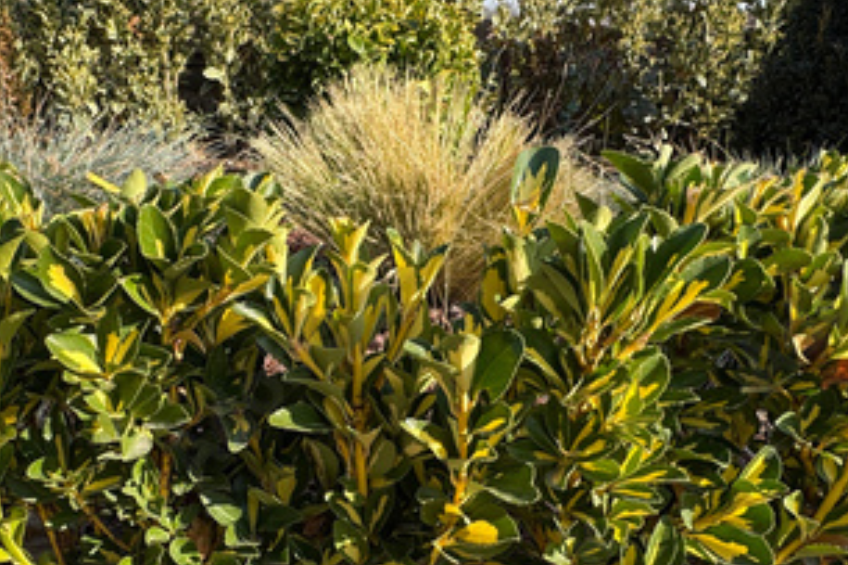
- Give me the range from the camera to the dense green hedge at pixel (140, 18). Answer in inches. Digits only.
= 105.2
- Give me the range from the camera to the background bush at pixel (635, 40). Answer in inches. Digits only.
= 117.6
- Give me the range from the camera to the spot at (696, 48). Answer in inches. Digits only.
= 110.5
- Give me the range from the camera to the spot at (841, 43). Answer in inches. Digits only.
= 90.6
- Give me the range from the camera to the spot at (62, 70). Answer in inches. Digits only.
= 101.8
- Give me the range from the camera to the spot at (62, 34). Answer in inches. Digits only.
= 102.8
